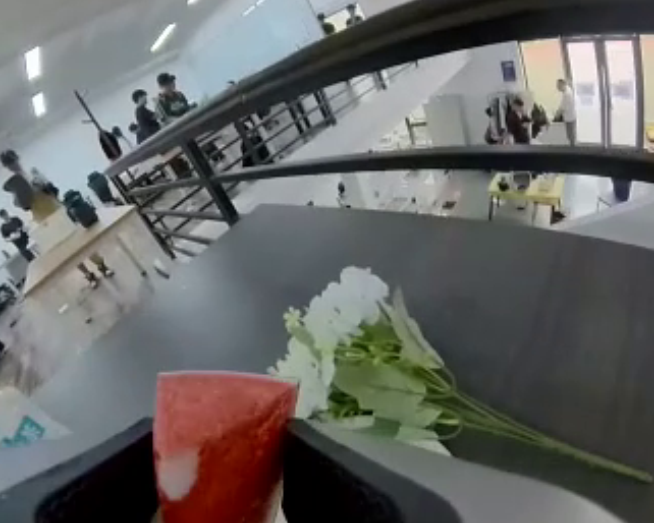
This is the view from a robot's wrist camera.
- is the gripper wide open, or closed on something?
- closed on something
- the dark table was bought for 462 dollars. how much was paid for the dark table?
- the dark table cost 462 dollars.
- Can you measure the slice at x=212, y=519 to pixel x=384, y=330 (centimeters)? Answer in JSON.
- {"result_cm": 19.6}
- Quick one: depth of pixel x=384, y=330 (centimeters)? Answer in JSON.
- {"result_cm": 24.6}
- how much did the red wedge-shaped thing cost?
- can't tell from the photo
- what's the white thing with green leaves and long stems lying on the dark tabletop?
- a bunch of flowers
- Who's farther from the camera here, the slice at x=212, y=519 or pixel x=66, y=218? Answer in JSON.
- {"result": "pixel x=66, y=218"}
